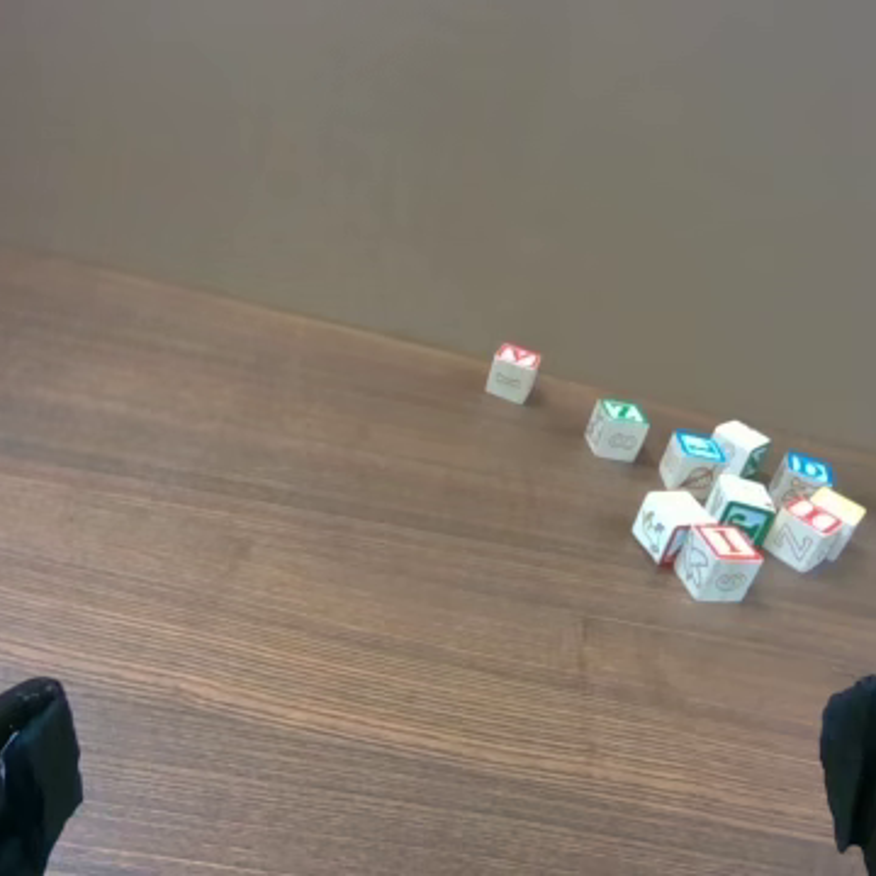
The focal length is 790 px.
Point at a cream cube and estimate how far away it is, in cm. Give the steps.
Position in the image: (670, 514)
Endpoints: (643, 544), (692, 497)
Size in pixels = √((692 - 643)² + (544 - 497)²) = 68 px
Physical size ≈ 3.9 cm
Depth = focal length × physical size / size in pixels = 790 × 3.9 / 68 = 45.3 cm
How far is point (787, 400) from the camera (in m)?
0.641
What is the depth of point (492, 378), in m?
0.576
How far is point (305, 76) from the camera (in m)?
0.537
